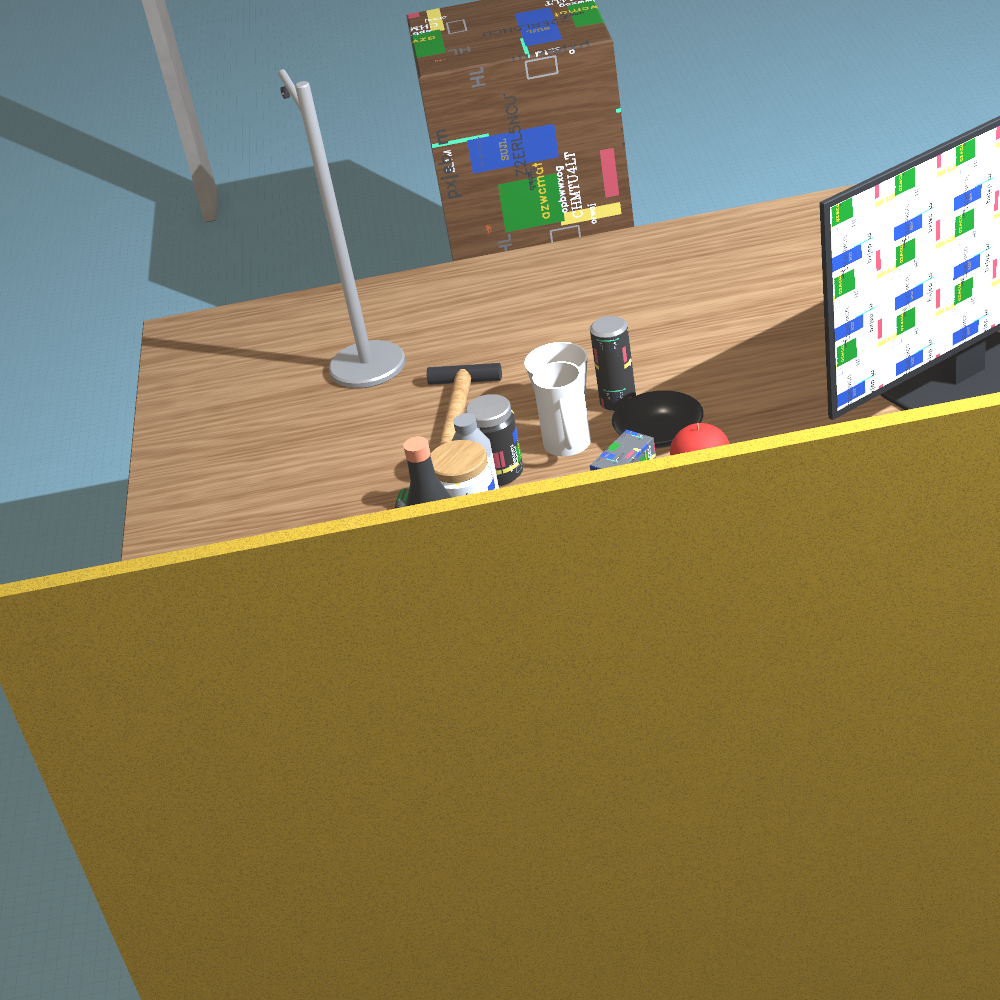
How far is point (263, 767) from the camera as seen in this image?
6.119ft

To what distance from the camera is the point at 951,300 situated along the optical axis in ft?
7.476

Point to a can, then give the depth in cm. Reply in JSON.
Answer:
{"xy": [612, 361], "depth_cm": 241.3}

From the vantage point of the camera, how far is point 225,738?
1.833m

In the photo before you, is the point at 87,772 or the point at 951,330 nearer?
the point at 87,772

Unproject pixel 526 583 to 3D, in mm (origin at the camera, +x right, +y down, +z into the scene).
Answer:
(27, 85, 1757)

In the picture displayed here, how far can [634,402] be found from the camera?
96.09 inches

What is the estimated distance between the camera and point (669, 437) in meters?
2.395

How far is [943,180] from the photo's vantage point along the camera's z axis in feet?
7.097

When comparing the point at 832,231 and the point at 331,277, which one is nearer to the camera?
the point at 832,231

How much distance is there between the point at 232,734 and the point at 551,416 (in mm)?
739

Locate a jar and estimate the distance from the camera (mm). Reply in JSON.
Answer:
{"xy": [499, 434], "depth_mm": 2316}

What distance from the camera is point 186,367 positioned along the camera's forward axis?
2.748m

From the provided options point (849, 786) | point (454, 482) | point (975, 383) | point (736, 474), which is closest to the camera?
point (736, 474)

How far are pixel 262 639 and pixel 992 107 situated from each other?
128.48 inches

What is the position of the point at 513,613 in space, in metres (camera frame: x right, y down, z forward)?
(0.014, 0.117, 1.778)

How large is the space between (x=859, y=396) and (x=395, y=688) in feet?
2.645

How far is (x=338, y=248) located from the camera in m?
2.528

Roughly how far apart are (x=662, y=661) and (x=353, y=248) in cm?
266.7
